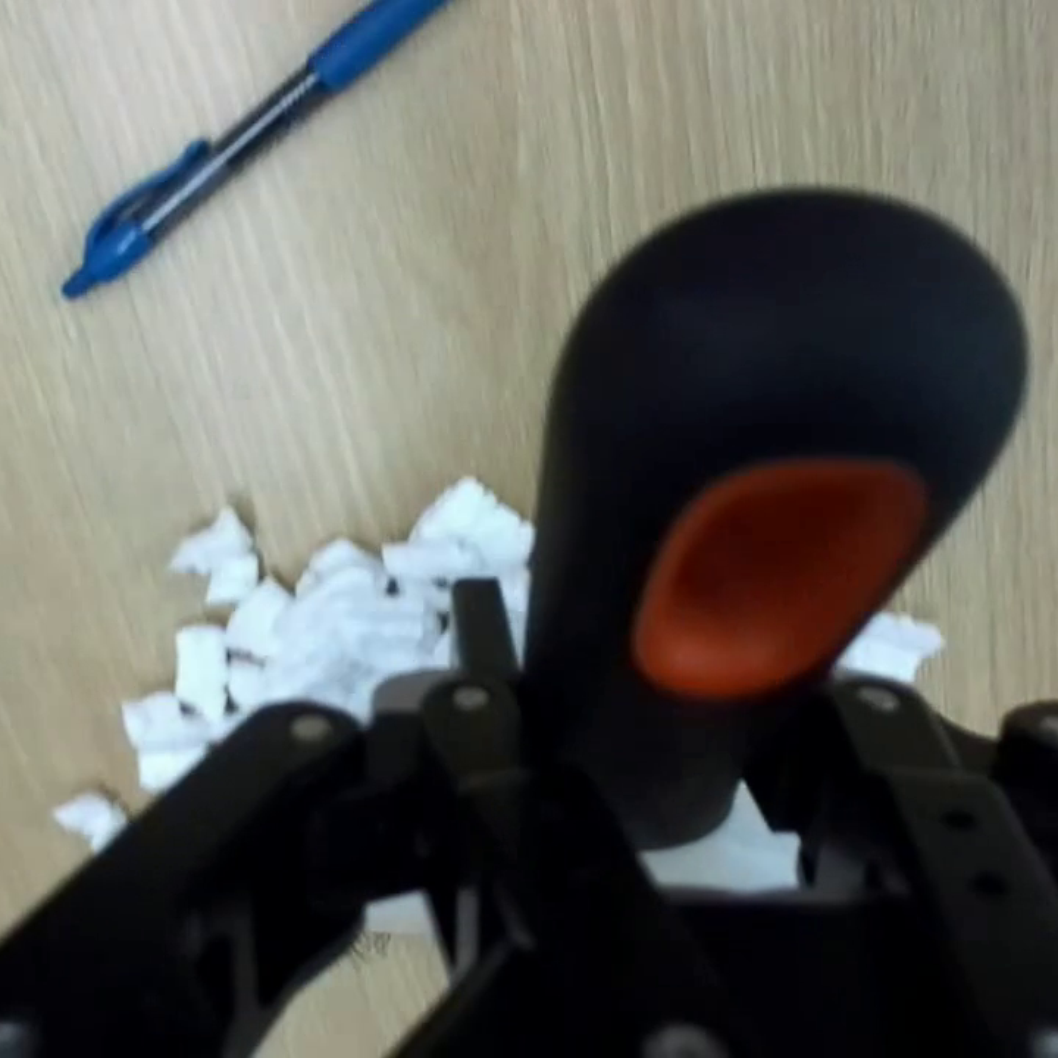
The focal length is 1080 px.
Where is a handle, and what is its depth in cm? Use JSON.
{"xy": [788, 387], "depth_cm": 8.0}
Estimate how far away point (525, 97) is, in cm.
26.8
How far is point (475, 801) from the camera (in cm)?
10.1
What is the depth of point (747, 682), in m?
0.112
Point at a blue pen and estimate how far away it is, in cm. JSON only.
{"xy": [147, 210], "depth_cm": 27.3}
